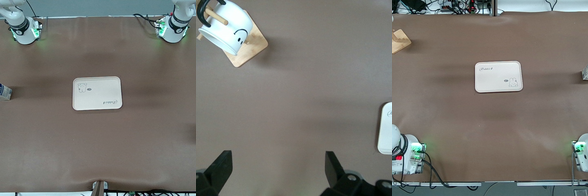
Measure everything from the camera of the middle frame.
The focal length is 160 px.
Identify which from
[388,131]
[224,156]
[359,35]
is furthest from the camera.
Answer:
[388,131]

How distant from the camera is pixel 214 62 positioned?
61.8 cm

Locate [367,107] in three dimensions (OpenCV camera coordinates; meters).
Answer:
(0.301, 0.038, 0.654)

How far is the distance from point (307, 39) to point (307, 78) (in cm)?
14.8

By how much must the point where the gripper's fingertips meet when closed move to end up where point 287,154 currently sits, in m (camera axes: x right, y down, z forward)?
(-0.013, 0.179, 0.507)

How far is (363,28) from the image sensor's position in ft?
2.021

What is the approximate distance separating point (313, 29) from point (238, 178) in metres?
0.701

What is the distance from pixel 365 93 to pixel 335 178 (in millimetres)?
593

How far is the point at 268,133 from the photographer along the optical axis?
0.657 m

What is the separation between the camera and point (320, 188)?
69.2cm

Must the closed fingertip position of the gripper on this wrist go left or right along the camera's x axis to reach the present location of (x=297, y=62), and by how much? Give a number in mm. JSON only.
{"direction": "right", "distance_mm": 31}

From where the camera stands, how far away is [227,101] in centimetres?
63.8

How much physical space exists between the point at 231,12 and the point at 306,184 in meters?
0.691

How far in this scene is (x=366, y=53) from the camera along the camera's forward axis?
2.061 ft

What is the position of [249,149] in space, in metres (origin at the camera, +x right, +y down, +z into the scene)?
(-0.189, 0.222, 0.664)

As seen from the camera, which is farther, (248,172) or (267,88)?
(248,172)

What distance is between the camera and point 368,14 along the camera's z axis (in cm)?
61.1

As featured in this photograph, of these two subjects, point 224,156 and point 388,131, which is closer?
point 224,156

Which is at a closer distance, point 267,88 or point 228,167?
point 228,167

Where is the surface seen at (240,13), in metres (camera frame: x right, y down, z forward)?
(-0.116, -0.182, 0.336)

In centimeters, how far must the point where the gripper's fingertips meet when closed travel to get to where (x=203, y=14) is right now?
31.0

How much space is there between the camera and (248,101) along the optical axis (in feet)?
2.097

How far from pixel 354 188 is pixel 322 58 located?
57.6cm

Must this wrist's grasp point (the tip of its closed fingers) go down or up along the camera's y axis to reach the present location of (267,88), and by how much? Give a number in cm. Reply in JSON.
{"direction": "up", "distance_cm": 10.3}

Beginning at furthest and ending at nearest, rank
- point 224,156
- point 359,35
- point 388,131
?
point 388,131
point 359,35
point 224,156

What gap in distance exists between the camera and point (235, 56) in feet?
1.997

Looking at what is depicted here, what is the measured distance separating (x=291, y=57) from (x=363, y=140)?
457mm
